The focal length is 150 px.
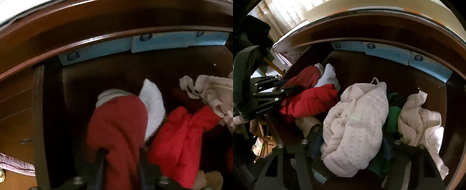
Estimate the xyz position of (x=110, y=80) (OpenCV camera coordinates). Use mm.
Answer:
(-10, -23, 236)

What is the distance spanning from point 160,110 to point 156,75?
0.107 metres

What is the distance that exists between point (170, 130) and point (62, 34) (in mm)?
132

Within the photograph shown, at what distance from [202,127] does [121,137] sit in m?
0.078

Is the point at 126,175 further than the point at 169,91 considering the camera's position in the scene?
No

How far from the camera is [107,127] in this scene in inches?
4.46

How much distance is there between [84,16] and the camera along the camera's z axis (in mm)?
111

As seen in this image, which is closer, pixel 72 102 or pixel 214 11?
pixel 214 11

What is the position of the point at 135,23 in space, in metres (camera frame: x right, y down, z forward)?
(0.019, -0.073, 0.136)

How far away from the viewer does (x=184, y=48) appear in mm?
280

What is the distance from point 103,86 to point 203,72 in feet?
0.612

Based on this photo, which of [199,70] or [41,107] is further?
[199,70]

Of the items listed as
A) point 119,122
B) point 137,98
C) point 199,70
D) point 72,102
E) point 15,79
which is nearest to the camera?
point 119,122

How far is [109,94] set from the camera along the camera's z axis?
0.488ft

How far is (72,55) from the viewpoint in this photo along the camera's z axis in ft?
0.807

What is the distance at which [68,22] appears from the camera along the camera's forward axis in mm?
111

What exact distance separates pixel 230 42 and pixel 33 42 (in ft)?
1.318

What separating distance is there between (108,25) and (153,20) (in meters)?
0.048

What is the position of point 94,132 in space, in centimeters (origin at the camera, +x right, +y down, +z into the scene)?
(-1.8, 3.1, 11.6)

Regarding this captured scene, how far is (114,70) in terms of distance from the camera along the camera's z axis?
24.8 cm

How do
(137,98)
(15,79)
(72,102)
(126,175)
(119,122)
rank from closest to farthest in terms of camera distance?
1. (126,175)
2. (119,122)
3. (137,98)
4. (15,79)
5. (72,102)

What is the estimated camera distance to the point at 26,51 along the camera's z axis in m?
0.119

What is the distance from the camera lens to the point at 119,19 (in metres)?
0.125
